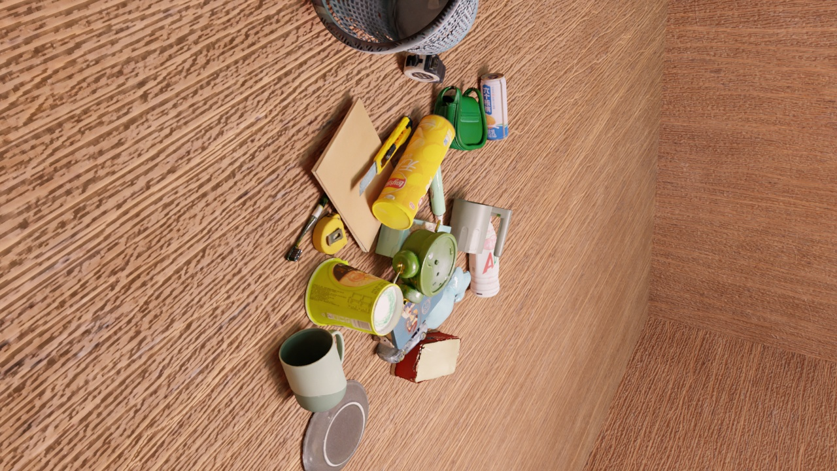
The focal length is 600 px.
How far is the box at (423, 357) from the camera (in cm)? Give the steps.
Edges: (395, 364), (456, 364)
Real span across the line of sight ≈ 12.6 cm
Span in the image = 456 - 395 = 61 px
Depth = focal length · real span / span in the image = 600 · 12.6 / 61 = 123.9 cm
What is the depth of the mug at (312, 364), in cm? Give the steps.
Edges: (312, 328), (312, 412)
Real span across the line of sight ≈ 12.9 cm
Span in the image = 412 - 328 = 84 px
Depth = focal length · real span / span in the image = 600 · 12.9 / 84 = 92.1 cm
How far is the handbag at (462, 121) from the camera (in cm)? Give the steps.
Edges: (456, 86), (456, 149)
Real span across the line of sight ≈ 12.0 cm
Span in the image = 149 - 86 = 63 px
Depth = focal length · real span / span in the image = 600 · 12.0 / 63 = 114.3 cm
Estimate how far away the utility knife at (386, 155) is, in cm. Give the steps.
Edges: (412, 120), (359, 189)
Real span across the line of sight ≈ 14.3 cm
Span in the image = √((412 - 359)² + (189 - 120)²) = 87 px
Depth = focal length · real span / span in the image = 600 · 14.3 / 87 = 98.6 cm
